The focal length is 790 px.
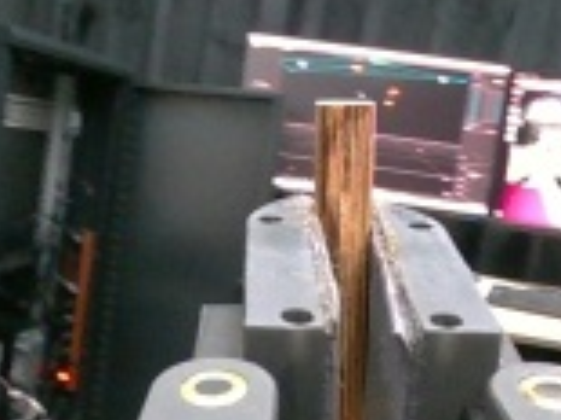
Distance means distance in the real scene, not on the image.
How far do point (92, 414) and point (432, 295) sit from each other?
213.3 centimetres

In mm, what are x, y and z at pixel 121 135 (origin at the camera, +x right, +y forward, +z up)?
(-409, 2022, 188)

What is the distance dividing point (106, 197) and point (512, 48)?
42.91 inches

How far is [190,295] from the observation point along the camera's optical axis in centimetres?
181.0

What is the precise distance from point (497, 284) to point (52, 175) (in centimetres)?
113.3

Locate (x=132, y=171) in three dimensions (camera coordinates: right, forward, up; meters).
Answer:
(-0.382, 2.024, 0.096)

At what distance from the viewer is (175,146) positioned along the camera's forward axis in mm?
1893

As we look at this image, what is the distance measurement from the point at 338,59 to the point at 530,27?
0.522 meters

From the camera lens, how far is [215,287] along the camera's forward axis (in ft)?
5.715

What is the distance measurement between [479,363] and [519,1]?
6.709 feet

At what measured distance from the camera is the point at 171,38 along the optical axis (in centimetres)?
210.1

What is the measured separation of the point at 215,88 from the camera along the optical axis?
1.789 meters

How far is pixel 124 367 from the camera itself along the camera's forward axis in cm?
201.4

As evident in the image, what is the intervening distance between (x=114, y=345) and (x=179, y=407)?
6.774 ft

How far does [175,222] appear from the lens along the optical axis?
1874mm

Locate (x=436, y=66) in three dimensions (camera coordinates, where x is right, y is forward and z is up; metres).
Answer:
(0.349, 1.790, 0.320)

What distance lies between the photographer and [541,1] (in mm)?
1964

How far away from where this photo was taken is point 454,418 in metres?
0.079
